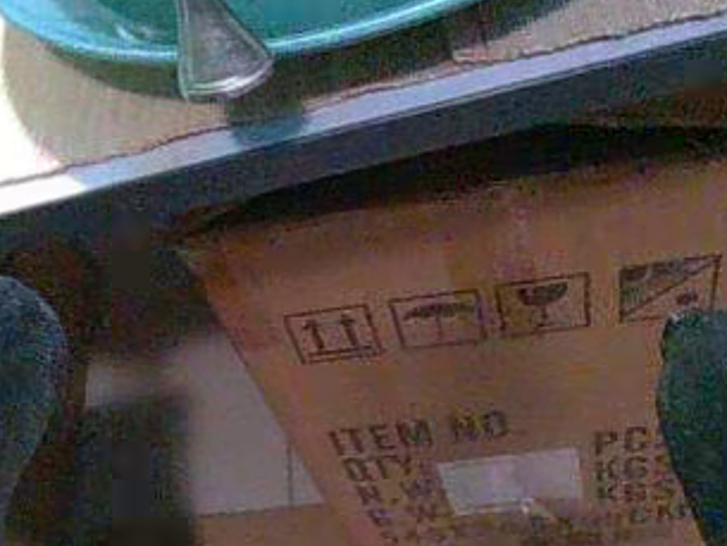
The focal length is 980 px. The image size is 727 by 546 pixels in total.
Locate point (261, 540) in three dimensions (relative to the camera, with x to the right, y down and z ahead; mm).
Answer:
(-96, 246, 897)

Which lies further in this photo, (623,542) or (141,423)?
(141,423)

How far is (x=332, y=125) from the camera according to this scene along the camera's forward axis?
244 millimetres

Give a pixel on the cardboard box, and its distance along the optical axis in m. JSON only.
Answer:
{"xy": [516, 373], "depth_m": 0.610}

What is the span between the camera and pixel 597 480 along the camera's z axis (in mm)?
741

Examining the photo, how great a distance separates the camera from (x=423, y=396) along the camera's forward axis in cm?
63.8

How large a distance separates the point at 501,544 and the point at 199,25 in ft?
2.298

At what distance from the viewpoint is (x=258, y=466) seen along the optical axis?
0.936m

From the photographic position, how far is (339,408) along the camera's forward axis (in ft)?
2.139

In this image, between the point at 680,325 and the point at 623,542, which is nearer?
the point at 680,325

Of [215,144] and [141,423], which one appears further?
[141,423]

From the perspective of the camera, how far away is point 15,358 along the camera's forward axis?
88 millimetres

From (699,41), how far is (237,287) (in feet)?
1.107

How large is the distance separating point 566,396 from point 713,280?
0.137 meters

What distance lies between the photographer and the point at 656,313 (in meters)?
0.557

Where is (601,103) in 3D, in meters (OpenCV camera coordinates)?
(0.058, -0.042, 0.245)

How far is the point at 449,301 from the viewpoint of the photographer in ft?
1.784

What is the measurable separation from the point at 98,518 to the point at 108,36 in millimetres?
775
